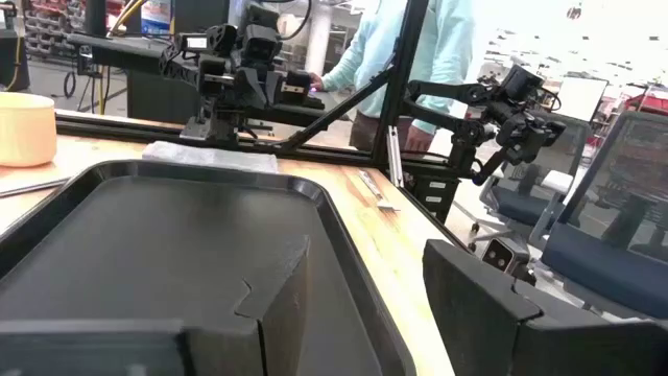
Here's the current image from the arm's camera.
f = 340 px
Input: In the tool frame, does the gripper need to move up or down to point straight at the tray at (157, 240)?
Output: down
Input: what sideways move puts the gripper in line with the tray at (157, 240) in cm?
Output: 19.4 left
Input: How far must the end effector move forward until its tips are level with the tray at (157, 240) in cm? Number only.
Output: 20.8
